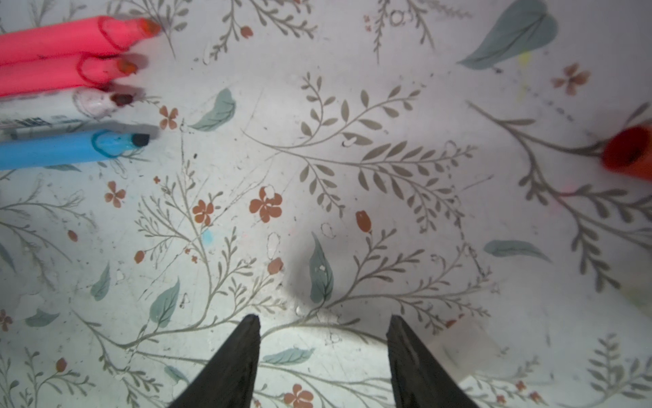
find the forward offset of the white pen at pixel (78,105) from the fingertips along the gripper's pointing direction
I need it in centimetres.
6.0 cm.

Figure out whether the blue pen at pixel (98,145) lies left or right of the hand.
Left.

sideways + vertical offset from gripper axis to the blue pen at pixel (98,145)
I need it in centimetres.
Left 11.2 cm, up 5.8 cm.

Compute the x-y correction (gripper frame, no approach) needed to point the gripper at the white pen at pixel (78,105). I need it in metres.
Left 0.120 m, up 0.075 m.

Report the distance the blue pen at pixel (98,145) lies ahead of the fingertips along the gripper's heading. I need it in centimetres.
5.3 cm.

